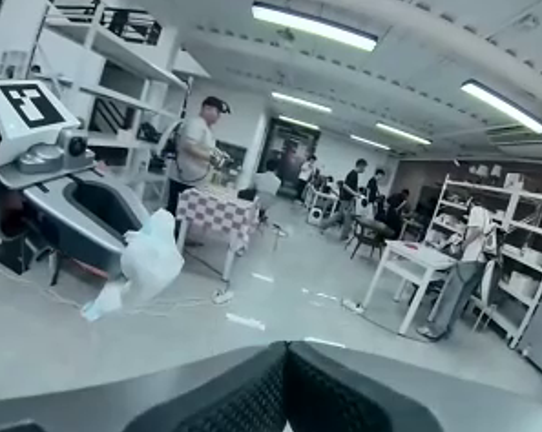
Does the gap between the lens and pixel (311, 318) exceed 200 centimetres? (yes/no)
Yes.
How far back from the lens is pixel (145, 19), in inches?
281.9
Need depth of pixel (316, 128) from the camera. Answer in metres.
6.658
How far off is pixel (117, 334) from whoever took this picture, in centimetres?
197.5
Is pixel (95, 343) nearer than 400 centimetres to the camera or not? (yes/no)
Yes.
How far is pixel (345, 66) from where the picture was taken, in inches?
184.2
